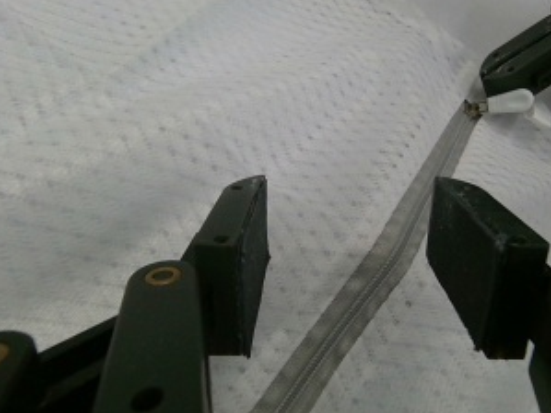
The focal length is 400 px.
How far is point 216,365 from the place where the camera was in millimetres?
104

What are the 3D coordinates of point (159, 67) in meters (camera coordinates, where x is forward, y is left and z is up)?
(0.163, 0.046, 0.055)

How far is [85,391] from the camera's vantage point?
0.066 m

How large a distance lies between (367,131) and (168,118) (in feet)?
0.272

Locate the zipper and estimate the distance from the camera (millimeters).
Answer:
(380, 268), 146 millimeters

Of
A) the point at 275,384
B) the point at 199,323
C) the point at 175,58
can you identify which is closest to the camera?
the point at 199,323

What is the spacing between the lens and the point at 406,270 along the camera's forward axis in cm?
14.5

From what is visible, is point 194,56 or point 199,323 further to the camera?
point 194,56

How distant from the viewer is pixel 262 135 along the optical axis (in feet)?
0.529

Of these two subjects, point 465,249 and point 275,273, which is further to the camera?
point 275,273

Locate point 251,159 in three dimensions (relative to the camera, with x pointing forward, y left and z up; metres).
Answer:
(0.157, 0.009, 0.018)

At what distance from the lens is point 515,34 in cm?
23.3

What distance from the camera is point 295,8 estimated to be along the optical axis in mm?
194

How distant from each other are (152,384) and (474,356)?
12.1 cm

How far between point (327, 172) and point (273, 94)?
4.0 centimetres

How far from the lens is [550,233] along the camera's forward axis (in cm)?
17.6

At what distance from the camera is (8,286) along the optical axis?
0.349ft

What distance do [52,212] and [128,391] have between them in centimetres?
9.6
